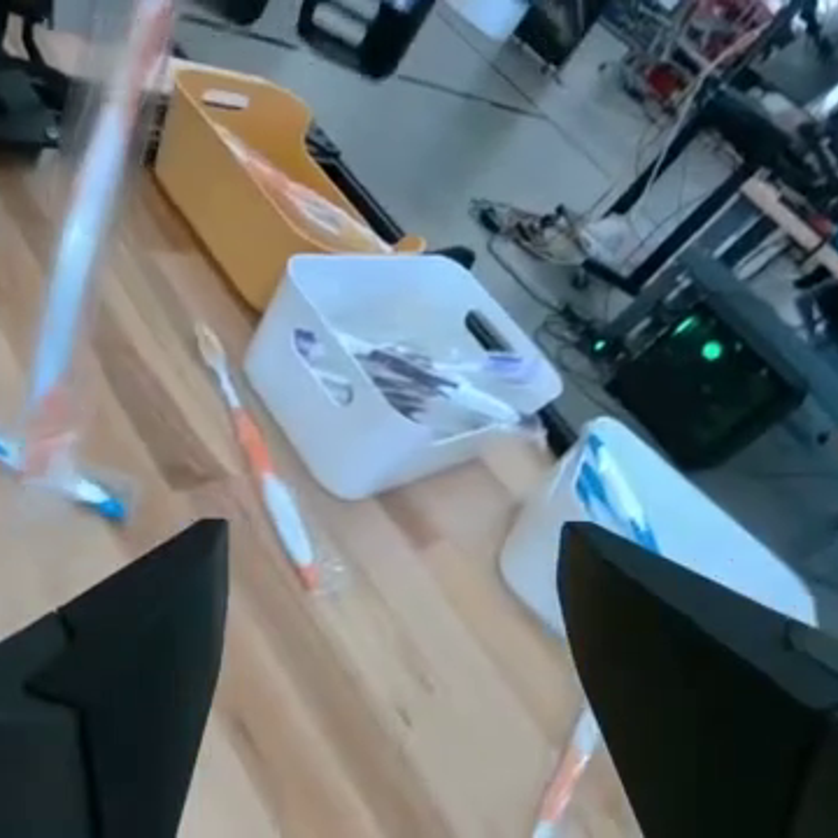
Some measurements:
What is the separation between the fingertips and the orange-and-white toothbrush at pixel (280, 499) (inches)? 12.5 inches.
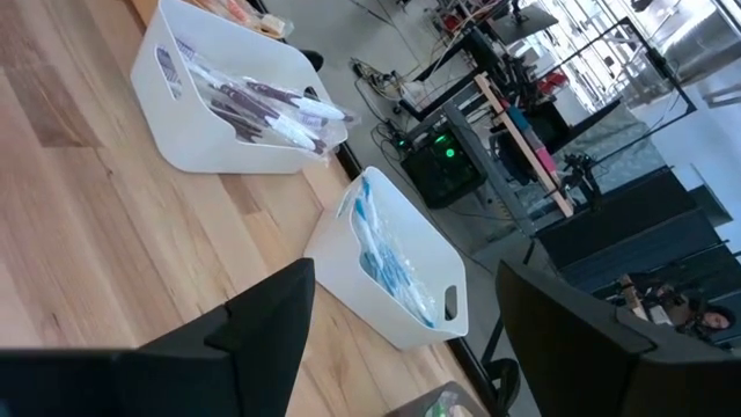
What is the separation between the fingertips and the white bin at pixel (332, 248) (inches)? 11.2 inches.
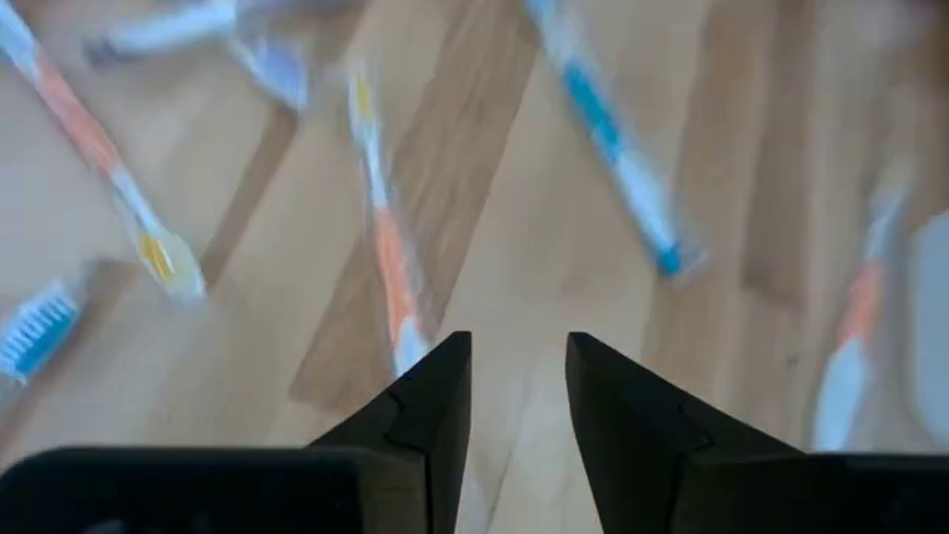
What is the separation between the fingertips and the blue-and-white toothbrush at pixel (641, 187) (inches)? 6.1 inches.
